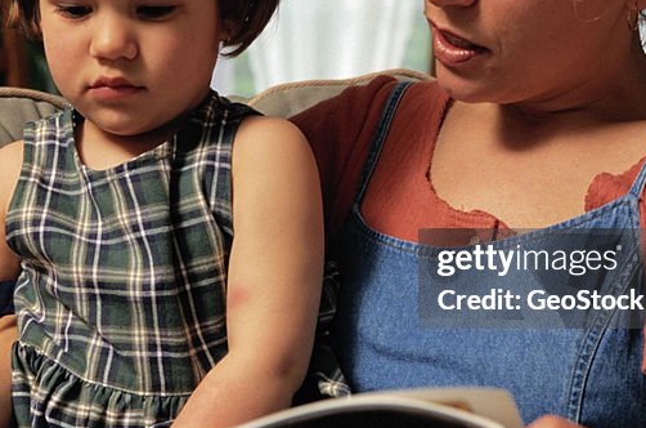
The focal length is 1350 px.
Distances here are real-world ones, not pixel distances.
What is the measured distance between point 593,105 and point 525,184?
11cm

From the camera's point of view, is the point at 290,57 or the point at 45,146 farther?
the point at 290,57

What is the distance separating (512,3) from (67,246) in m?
0.44

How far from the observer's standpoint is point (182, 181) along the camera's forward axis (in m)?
1.19

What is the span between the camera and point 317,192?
1.18 metres

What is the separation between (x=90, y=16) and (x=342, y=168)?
0.30 meters

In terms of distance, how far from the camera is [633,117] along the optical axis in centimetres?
122

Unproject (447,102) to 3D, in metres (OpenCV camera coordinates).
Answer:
(0.12, -0.11, 1.33)

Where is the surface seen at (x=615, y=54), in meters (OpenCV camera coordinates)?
(0.27, -0.15, 1.23)

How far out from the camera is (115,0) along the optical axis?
114 centimetres

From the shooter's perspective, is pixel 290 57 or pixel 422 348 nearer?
pixel 422 348

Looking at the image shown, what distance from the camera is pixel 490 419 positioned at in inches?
26.7

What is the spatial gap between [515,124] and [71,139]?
416mm

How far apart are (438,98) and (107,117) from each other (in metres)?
0.34

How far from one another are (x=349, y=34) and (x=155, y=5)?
5.29m

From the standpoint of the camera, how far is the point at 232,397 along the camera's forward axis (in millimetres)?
1058

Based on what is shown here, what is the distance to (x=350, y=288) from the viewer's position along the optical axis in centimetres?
123

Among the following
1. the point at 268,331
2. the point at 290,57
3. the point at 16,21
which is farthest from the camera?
the point at 290,57

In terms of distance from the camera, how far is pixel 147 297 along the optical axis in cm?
116

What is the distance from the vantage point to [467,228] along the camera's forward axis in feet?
3.85

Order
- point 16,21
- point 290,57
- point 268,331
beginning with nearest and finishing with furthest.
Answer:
point 268,331, point 16,21, point 290,57

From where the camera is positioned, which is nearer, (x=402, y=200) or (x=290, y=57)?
(x=402, y=200)

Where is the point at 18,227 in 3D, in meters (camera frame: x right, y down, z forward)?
(-0.28, 0.01, 1.21)
